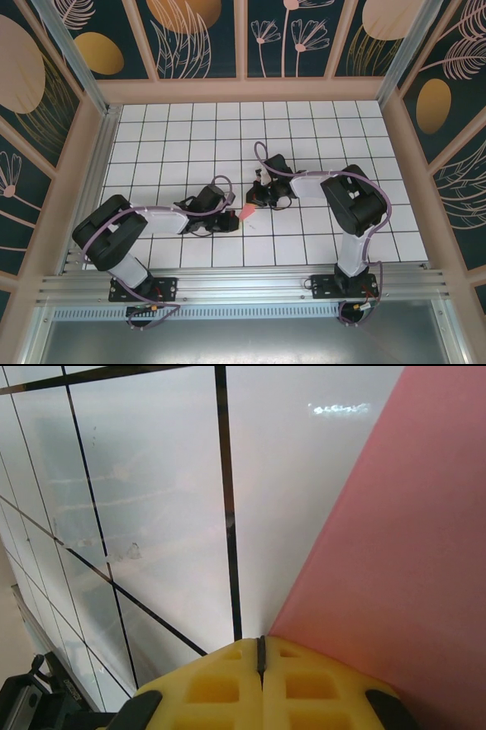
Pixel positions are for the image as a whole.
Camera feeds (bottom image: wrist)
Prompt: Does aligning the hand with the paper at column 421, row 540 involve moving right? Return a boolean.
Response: true

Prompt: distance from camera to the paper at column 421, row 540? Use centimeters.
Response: about 5.5 cm

